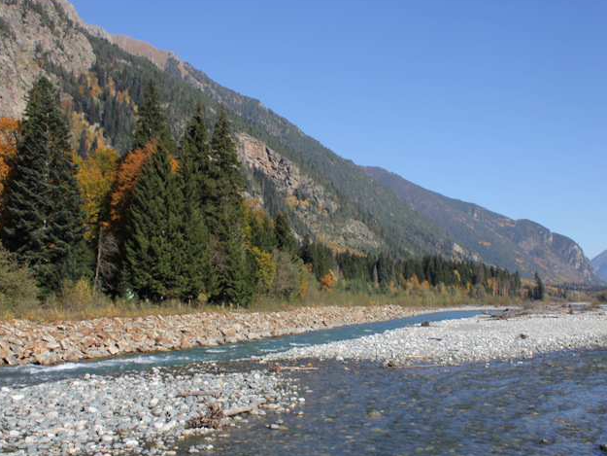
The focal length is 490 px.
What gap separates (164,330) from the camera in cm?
2956

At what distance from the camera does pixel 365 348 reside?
1020 inches

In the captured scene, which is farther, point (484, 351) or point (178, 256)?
point (178, 256)

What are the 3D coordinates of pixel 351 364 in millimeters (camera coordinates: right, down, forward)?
(2080, 5818, 20852)

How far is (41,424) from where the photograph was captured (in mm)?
11548

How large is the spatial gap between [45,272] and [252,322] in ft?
47.3

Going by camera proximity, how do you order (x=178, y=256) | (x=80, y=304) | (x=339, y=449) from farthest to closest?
(x=178, y=256) > (x=80, y=304) > (x=339, y=449)

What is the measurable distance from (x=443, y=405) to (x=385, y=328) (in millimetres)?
34340

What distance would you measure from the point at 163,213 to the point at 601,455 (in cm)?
3489

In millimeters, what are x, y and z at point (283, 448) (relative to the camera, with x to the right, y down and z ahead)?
(-371, 4351, 9784)

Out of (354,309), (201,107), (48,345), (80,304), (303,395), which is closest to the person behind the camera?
(303,395)

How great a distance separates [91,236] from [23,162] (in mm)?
8245

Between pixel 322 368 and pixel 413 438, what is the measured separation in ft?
31.2

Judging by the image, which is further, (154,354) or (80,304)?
(80,304)

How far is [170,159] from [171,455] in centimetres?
3629

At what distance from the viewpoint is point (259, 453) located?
9.52m

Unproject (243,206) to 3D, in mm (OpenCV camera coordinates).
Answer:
(-5560, -2013, 47618)

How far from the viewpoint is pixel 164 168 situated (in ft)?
131

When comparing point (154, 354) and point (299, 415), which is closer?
point (299, 415)

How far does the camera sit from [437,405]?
42.7 ft

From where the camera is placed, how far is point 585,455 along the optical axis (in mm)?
8910

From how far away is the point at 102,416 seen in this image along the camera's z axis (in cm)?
1203

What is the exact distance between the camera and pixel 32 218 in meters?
36.0
